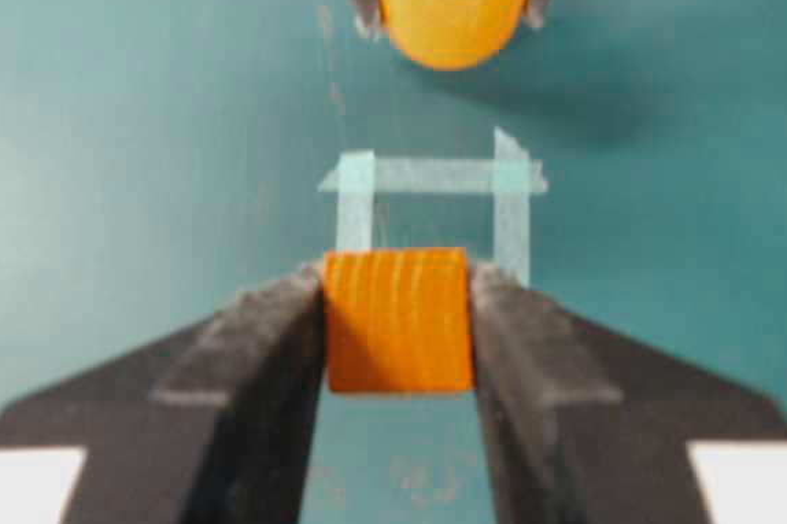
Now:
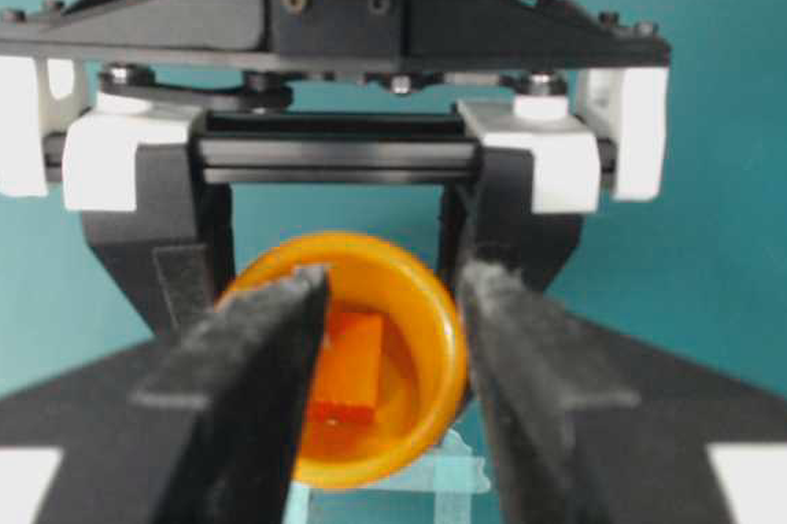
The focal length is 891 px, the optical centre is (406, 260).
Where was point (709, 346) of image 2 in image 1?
[761, 57]
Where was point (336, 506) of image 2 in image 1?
[400, 207]
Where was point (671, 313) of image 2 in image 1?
[722, 27]
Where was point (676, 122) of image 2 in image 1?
out of view
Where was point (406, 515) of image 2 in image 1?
[467, 214]
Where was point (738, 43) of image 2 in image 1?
out of view
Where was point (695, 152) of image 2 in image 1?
out of view
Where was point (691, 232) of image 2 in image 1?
out of view
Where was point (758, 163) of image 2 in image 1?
out of view
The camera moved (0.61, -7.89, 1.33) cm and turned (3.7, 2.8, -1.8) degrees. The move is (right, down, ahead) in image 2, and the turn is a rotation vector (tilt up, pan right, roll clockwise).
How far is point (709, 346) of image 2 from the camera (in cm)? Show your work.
Match in image 1: (761, 57)
Lens distortion: small
With the camera's turn undone = (761, 57) rotated by (-3.7, -2.8, 1.8) degrees = (713, 130)
Shift in y = 130 - 346 = -216 px
Pixels from centre = 130 - 260 = -130 px
Depth = (focal length * move down - pixels from centre * move ahead) / shift = (891 * (-7.89) - (-130) * 1.33) / (-216) = (-7029.99 - (-172.9)) / (-216) = -6857.09 / (-216) = 31.7 cm
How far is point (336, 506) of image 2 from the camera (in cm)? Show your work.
Match in image 1: (400, 207)
Lens distortion: small
With the camera's turn undone = (400, 207) rotated by (-3.7, -2.8, 1.8) degrees = (357, 264)
Shift in y = 264 - 506 = -242 px
Pixels from centre = 264 - 260 = 4 px
Depth = (focal length * move down - pixels from centre * move ahead) / shift = (891 * (-7.89) - 4 * 1.33) / (-242) = (-7029.99 - 5.32) / (-242) = -7035.31 / (-242) = 29.1 cm
